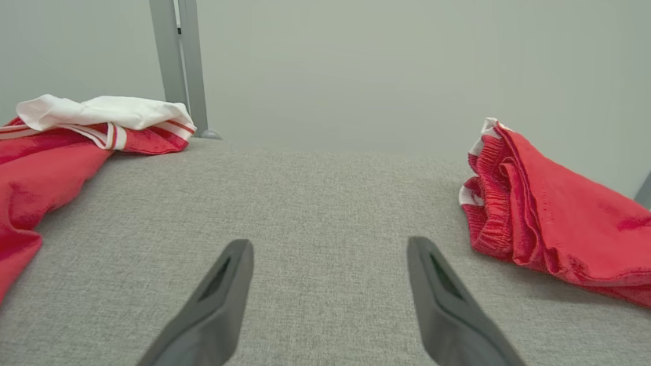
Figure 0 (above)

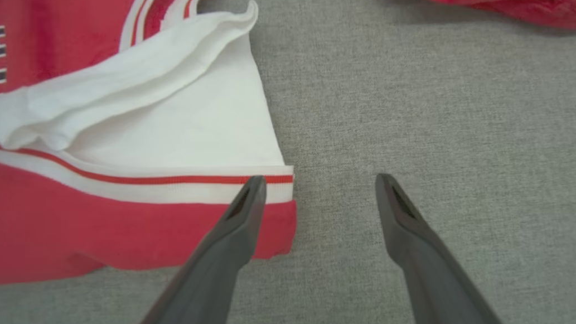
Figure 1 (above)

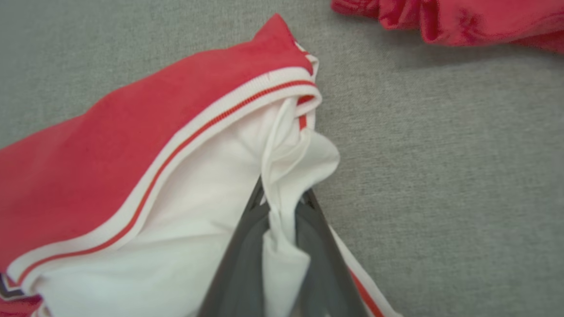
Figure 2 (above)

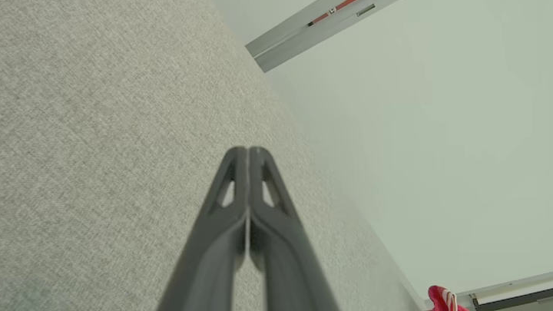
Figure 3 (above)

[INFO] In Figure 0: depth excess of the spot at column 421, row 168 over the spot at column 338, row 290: 16.5 cm
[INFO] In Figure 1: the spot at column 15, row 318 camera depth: 14.0 cm
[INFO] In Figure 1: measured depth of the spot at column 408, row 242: 7.6 cm
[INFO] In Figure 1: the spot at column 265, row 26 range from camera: 16.2 cm
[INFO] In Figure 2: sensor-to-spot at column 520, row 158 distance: 11.0 cm
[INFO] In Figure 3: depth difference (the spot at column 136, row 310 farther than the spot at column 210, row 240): 10.1 cm
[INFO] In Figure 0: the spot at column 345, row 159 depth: 40.9 cm
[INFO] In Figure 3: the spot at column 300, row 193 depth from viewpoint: 37.1 cm
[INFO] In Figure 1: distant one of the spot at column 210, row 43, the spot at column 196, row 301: The spot at column 210, row 43
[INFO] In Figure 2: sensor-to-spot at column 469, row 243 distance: 10.6 cm
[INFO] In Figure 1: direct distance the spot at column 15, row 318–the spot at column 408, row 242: 19.1 cm
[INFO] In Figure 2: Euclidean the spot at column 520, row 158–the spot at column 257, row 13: 15.4 cm
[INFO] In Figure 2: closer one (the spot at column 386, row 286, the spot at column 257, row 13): The spot at column 386, row 286
